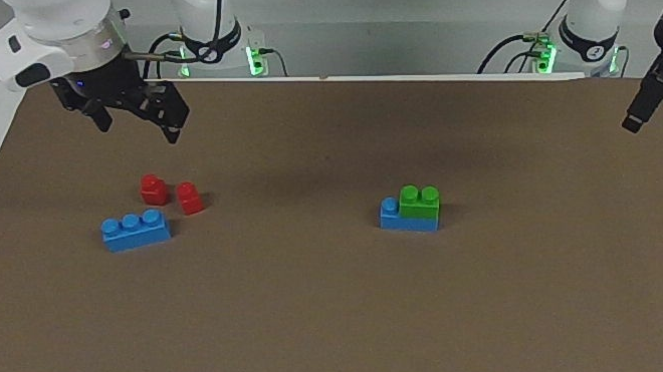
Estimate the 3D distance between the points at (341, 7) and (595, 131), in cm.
99.0
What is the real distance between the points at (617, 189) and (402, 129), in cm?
40.5
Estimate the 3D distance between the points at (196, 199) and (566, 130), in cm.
68.4
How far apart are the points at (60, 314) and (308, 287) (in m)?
0.376
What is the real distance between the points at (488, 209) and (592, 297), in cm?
22.6
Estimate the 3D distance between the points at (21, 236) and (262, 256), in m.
0.401
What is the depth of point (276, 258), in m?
1.003
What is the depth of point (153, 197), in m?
1.043
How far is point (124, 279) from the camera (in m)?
0.972
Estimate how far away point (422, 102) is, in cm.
120.9
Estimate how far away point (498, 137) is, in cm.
116.4
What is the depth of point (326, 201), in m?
1.071
